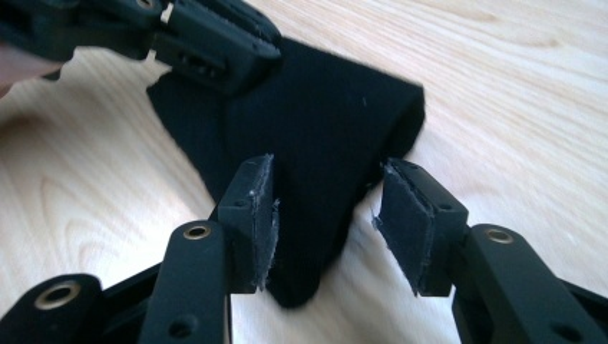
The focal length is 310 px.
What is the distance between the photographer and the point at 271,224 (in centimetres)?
9.1

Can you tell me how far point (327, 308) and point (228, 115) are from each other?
0.261 feet

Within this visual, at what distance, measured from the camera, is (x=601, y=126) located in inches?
5.22

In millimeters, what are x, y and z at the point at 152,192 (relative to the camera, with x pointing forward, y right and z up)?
(138, -67, -9)

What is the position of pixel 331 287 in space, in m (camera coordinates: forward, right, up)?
(0.112, 0.010, -0.042)

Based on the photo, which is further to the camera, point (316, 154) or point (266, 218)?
point (316, 154)

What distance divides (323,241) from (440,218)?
0.120 feet

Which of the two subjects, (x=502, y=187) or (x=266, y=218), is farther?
(x=502, y=187)

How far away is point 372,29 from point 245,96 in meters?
0.099

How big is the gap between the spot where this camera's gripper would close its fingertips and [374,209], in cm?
2.2

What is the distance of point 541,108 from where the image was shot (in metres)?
0.140

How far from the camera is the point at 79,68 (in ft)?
0.604

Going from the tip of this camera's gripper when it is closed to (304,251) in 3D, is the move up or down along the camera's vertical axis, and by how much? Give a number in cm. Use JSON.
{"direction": "down", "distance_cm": 1.8}

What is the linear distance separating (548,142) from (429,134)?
0.049 m

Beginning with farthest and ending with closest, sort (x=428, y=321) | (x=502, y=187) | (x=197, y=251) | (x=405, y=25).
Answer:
(x=405, y=25), (x=502, y=187), (x=428, y=321), (x=197, y=251)

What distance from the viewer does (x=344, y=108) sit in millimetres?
100

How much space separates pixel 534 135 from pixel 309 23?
0.427ft

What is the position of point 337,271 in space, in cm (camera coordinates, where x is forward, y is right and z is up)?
(11.4, 1.3, -3.7)

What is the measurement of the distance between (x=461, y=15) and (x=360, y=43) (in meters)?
0.060

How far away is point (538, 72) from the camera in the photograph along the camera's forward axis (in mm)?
150

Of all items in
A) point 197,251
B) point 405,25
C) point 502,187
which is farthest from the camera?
point 405,25

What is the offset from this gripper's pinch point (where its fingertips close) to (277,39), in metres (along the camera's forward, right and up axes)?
(0.004, -0.019, 0.056)

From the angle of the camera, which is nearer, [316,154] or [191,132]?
[316,154]

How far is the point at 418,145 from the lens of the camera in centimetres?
13.7

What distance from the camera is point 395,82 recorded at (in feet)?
0.317

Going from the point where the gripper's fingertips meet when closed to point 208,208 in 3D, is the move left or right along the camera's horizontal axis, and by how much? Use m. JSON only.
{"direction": "left", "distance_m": 0.047}

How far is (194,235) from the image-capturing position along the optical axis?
0.226ft
